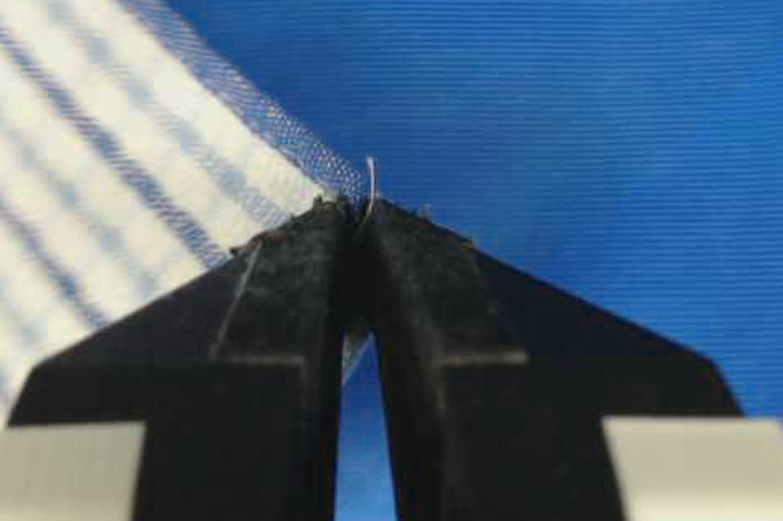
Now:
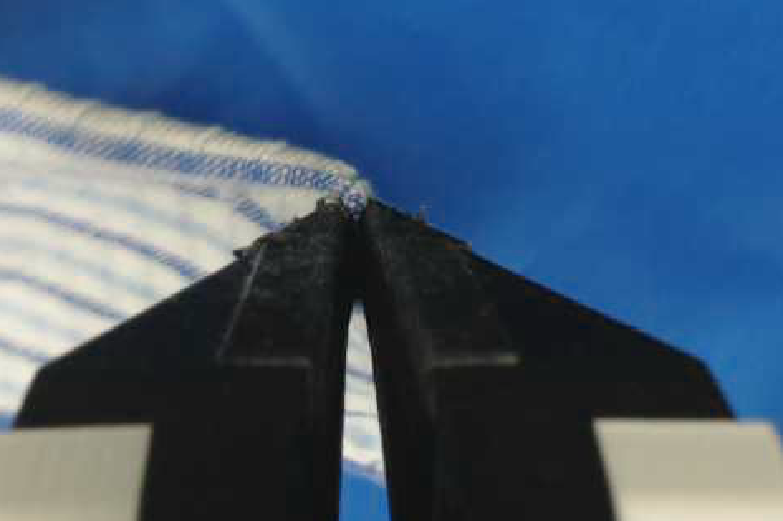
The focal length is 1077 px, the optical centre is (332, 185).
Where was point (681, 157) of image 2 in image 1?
out of view
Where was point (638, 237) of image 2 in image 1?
out of view
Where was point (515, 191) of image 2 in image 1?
out of view
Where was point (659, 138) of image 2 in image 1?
out of view
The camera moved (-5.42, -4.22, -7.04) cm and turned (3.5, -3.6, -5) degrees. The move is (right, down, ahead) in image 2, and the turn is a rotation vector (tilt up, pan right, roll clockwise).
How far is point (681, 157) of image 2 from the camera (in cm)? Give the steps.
Same point in image 1: out of view, so can't triangulate
Depth ≈ 32.3 cm
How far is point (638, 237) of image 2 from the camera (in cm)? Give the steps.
Same point in image 1: out of view, so can't triangulate
Depth ≈ 31.7 cm
